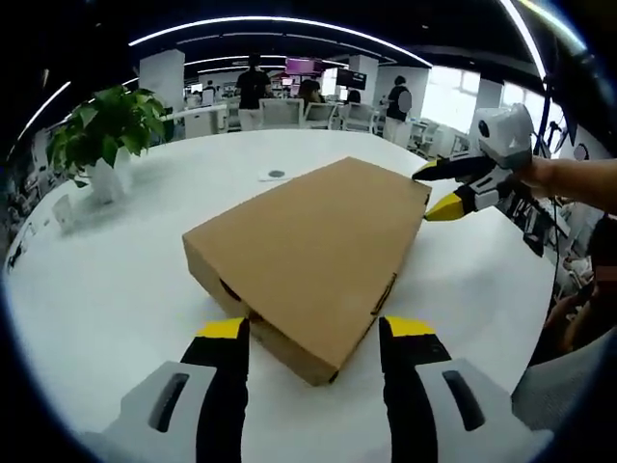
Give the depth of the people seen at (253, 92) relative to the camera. 211.8 centimeters.
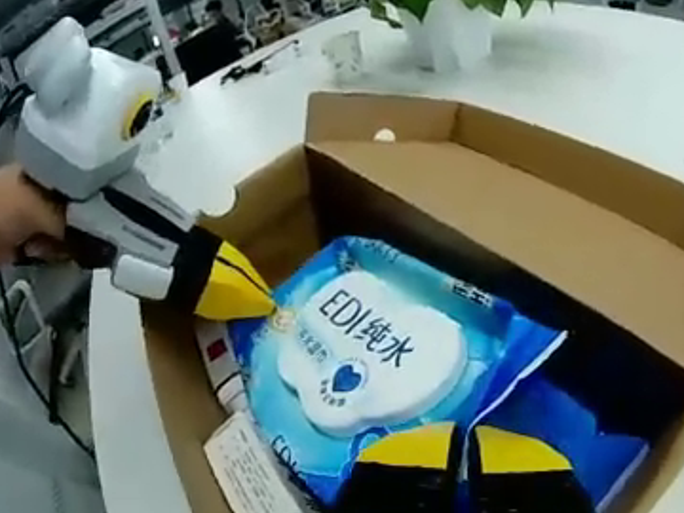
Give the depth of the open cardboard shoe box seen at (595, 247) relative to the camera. 16.6 centimeters.
